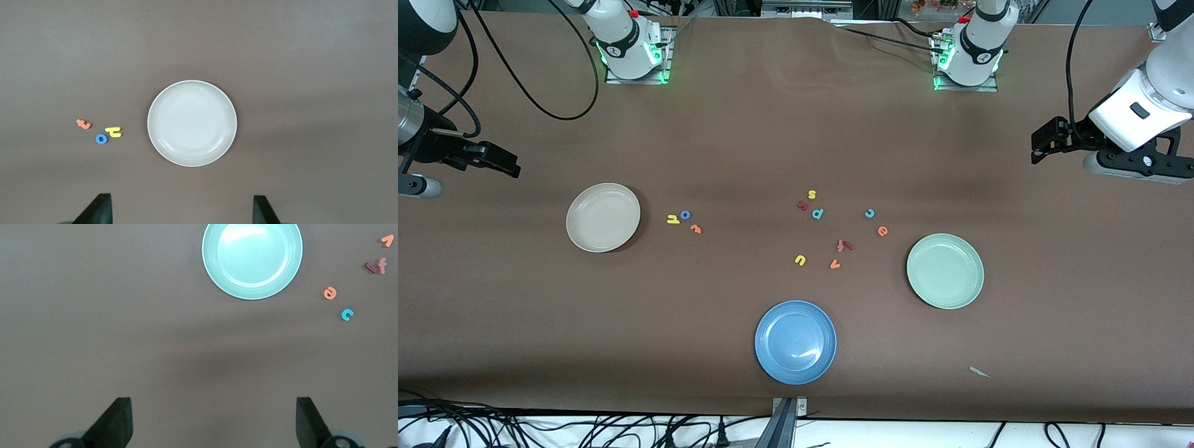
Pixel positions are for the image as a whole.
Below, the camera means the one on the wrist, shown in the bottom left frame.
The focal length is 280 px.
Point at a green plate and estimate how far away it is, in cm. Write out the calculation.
Pixel: (252, 249)
Endpoints: (201, 249), (302, 249)
Size in pixels = 302 - 201 = 101 px
Real size ≈ 19.8 cm
Distance = focal length × real size / size in pixels = 280 × 19.8 / 101 = 54.9 cm
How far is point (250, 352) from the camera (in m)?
0.598
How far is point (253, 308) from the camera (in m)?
0.587
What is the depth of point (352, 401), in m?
0.615
